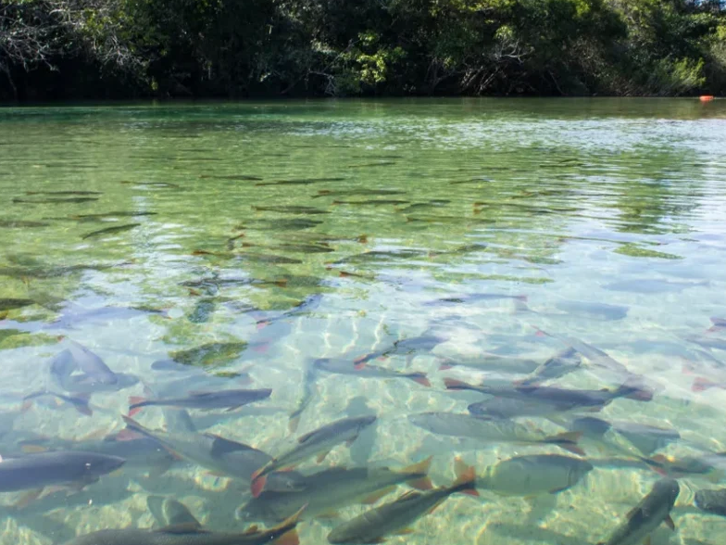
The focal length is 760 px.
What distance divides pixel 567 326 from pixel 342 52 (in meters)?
31.1

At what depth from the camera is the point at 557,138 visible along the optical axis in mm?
13658

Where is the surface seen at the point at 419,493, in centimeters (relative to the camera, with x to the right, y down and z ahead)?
(17, 64, 222)

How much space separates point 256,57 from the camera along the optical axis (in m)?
31.3

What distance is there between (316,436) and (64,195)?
541 cm

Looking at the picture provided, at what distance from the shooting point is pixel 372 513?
81.5 inches

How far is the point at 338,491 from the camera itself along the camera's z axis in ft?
7.29

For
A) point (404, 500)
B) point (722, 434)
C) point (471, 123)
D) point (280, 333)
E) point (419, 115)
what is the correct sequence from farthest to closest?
point (419, 115)
point (471, 123)
point (280, 333)
point (722, 434)
point (404, 500)

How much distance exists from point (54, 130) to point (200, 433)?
13683 millimetres

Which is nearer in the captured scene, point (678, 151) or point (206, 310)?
point (206, 310)

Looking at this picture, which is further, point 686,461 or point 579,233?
point 579,233

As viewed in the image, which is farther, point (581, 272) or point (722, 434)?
point (581, 272)

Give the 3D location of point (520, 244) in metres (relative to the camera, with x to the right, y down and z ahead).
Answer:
(1.07, -0.19, 5.13)

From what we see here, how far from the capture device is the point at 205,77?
32.6 metres

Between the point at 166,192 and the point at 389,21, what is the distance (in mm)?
30078

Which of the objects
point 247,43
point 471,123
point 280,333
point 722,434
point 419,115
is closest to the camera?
point 722,434

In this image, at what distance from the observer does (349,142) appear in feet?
41.3

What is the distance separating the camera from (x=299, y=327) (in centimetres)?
353

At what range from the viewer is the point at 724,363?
3.07 m

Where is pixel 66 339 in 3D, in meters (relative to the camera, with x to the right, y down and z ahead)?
(-1.30, 0.29, 3.37)

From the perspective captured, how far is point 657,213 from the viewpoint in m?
6.30

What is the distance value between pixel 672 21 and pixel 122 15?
34.2 meters

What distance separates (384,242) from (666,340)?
7.58ft
